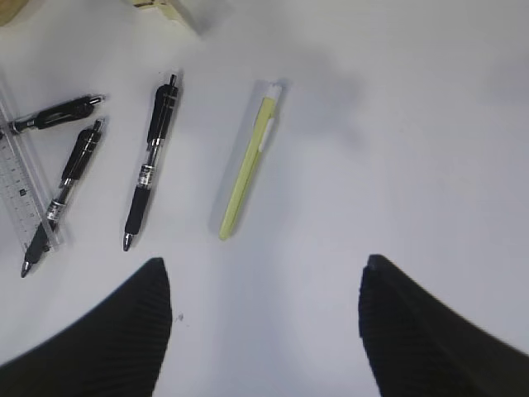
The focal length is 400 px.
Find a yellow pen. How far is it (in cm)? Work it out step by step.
Pixel: (263, 124)
Endpoints: (221, 239), (278, 84)
Size in pixels = sqrt((278 - 221)^2 + (239 - 84)^2) = 165 px
Physical size ≈ 12.7 cm
Depth = focal length * physical size / size in pixels = 400 * 12.7 / 165 = 30.8 cm
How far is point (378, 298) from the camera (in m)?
0.101
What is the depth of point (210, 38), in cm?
32.4
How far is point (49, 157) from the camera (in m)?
0.346
